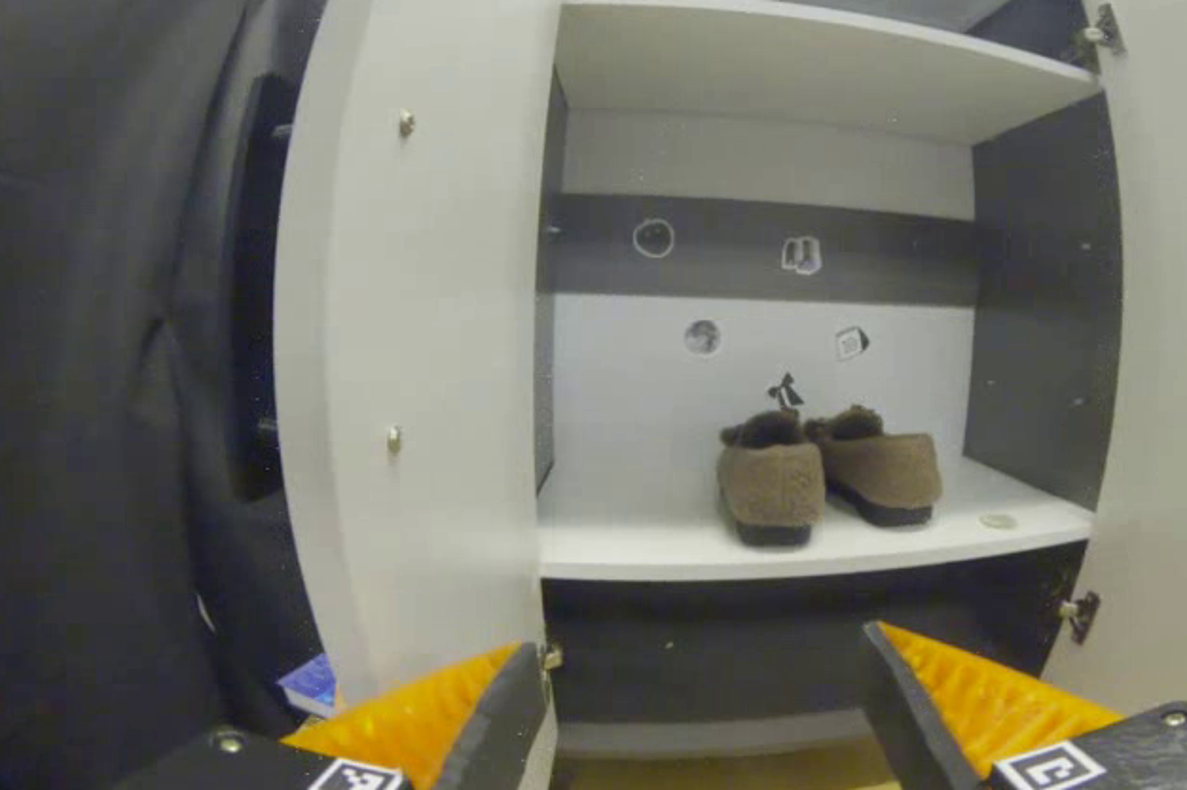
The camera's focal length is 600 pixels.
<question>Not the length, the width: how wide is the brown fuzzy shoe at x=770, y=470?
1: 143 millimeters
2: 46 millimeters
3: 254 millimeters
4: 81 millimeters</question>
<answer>4</answer>
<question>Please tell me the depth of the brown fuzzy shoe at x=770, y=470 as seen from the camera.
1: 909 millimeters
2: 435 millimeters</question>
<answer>2</answer>
